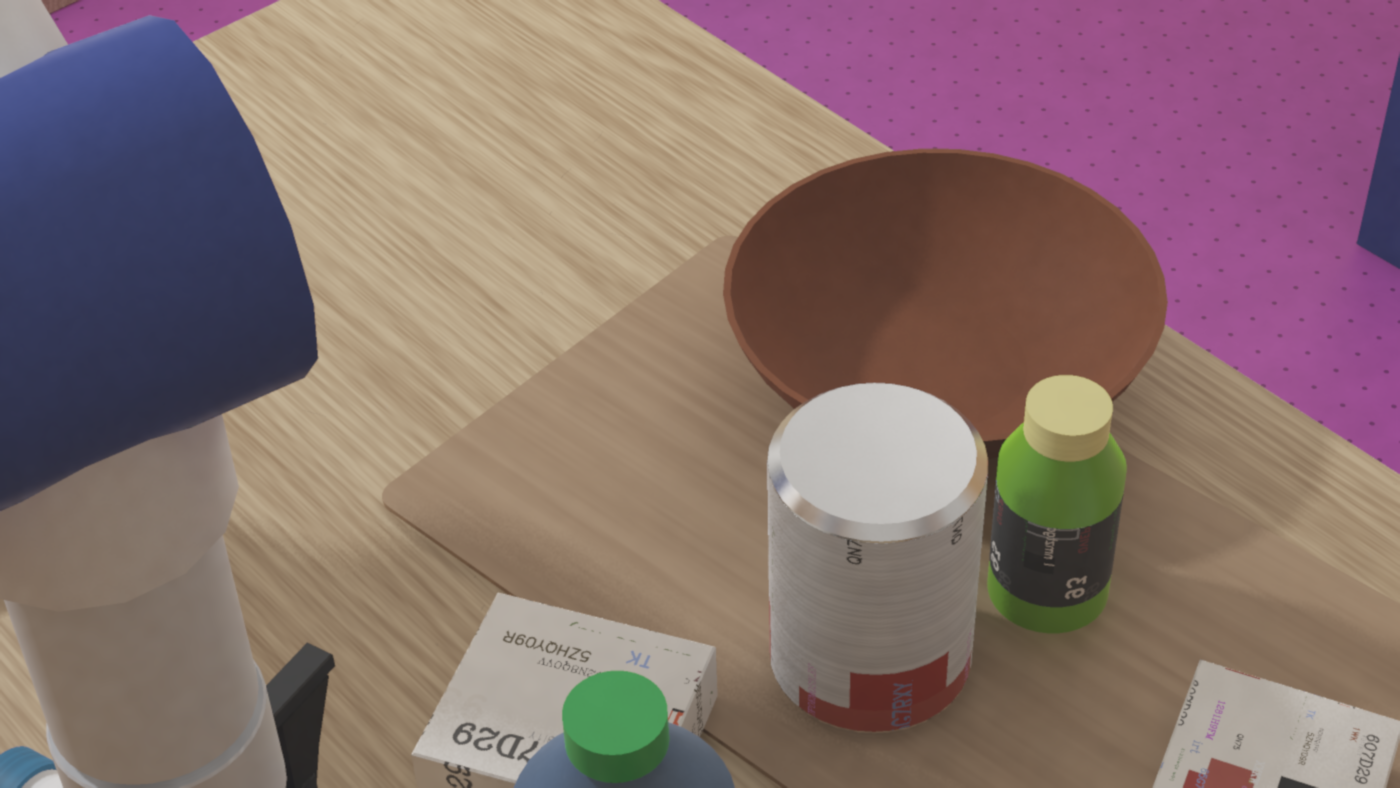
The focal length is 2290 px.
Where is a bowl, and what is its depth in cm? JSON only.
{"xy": [944, 284], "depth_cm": 98.4}
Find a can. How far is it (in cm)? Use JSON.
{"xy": [874, 555], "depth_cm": 74.9}
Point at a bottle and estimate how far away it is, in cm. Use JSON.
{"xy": [1057, 509], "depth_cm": 80.4}
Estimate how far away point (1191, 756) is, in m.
0.78
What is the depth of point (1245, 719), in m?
0.79
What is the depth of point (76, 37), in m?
2.77
